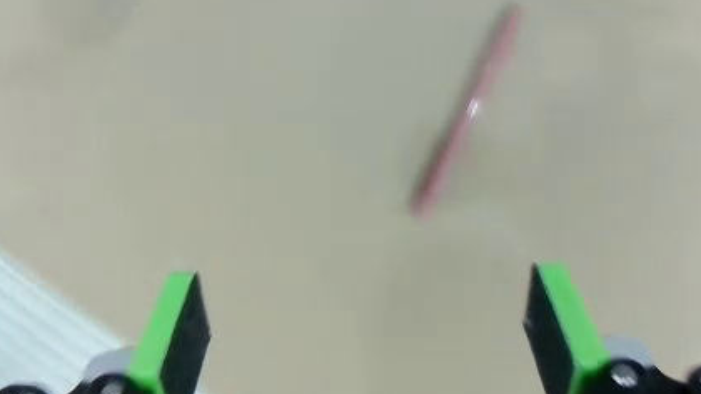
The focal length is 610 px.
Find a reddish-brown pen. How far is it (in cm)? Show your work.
Pixel: (496, 50)
Endpoints: (416, 214), (517, 7)
Size in pixels = sqrt((517 - 416)**2 + (214 - 7)**2) = 230 px
Real size ~ 14.1 cm
Distance from the camera = focal length * real size / size in pixels = 610 * 14.1 / 230 = 37.4 cm
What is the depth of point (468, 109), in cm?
36.0
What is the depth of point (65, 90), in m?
0.398
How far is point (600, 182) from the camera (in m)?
0.357
